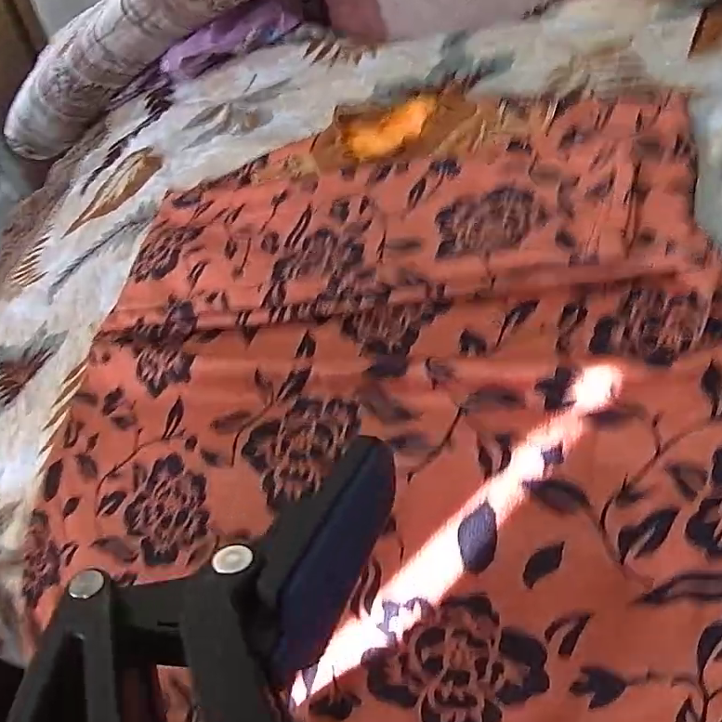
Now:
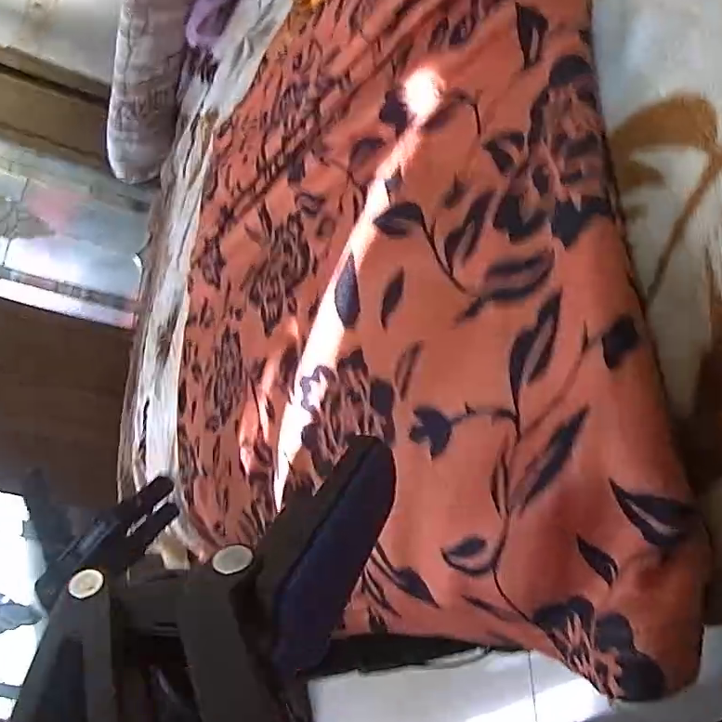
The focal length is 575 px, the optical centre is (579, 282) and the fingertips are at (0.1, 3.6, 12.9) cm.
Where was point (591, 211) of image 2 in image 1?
out of view
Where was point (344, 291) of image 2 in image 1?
[474, 536]
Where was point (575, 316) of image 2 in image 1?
out of view
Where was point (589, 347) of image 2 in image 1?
out of view
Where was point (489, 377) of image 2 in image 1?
[675, 653]
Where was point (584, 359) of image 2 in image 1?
out of view
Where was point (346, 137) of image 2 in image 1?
[478, 376]
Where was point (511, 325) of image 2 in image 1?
[703, 618]
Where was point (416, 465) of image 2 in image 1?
[566, 711]
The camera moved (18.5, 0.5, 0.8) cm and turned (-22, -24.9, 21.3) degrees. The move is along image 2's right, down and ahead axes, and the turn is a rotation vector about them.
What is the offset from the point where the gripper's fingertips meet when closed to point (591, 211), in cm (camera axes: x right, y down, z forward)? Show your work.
In image 1: out of view, so can't triangulate
Depth by eye ≈ 15.6 cm
Right of the camera = (x - centre x) × depth / focal length = (591 - 579) × 15.6 / 575 = 0.3 cm
Down from the camera = (y - centre y) × depth / focal length = (211 - 282) × 15.6 / 575 = -1.9 cm
From the fingertips = (right, down, depth) - fingertips = (0.3, -1.9, 15.6) - (0.1, 3.6, 12.9) = (0.2, -5.5, 2.7) cm
Would closing now pinch that exact spot? no
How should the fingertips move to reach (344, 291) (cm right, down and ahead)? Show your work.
In image 1: (474, 536)
Lens distortion: large, but it mostly cancels out here
Without the rotation = (474, 536) rotated by (22, 24.9, -21.3) degrees = (780, 280)
Shift in x = 780 - 344 = 436 px
Pixels from centre = 780 - 579 = 201 px
Depth = (focal length × move right - pixels from centre × move ahead) / shift = (575 × 18.5 - 201 × 0.8) / 436 = (10637.5 - 160.8) / 436 = 10476.7 / 436 = 24.0 cm
Right of the camera ≈ -10.4 cm
Down from the camera ≈ 0.4 cm
From the fingertips = (right, down, depth) - fingertips = (-10.4, 0.4, 24.0) - (0.1, 3.6, 12.9) = (-10.5, -3.2, 11.1) cm
Would closing now pinch that exact spot? no
